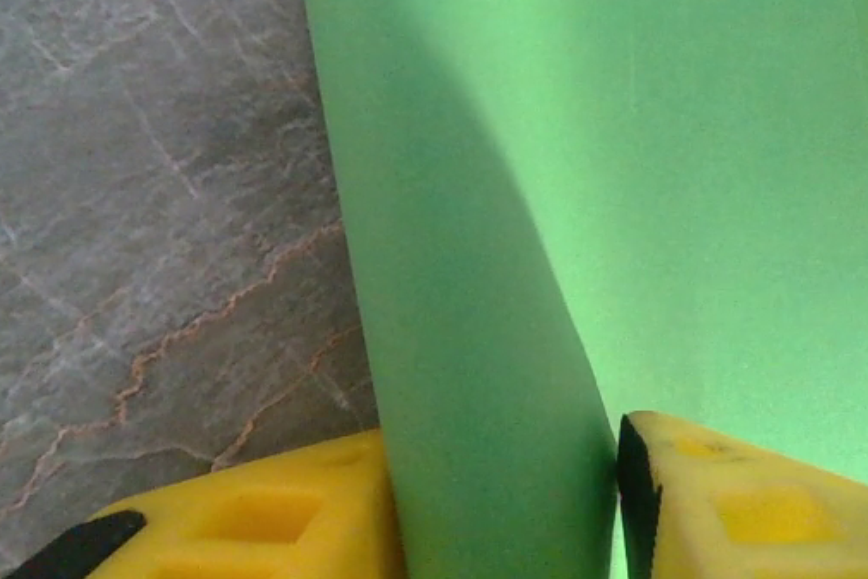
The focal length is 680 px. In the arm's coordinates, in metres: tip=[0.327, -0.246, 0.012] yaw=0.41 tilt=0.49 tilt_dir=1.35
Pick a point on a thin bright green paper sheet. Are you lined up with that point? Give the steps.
Thin bright green paper sheet: pixel (607, 81)
Where the gripper would land: (507, 449)
Offset right in the picture ≈ 0.014 m
Offset up in the picture ≈ 0.050 m
Picture right, in the arm's axes = (cos(yaw), sin(yaw)) = (cos(0.41), sin(0.41)) = (0.917, 0.399)
Picture up, in the arm's axes = (-sin(yaw), cos(yaw)) = (-0.399, 0.917)
Move = offset right * picture right + offset up * picture up = 0.014 * (0.917, 0.399) + 0.050 * (-0.399, 0.917) = (-0.007, 0.051) m
New position = tip + move = (0.327, -0.246) + (-0.007, 0.051) = (0.320, -0.195) m
Length of the move = sqrt((-0.007)^2 + 0.051^2) = 0.051 m
Lined up (within 0.02 m)? 0.051 >= 0.02, so no
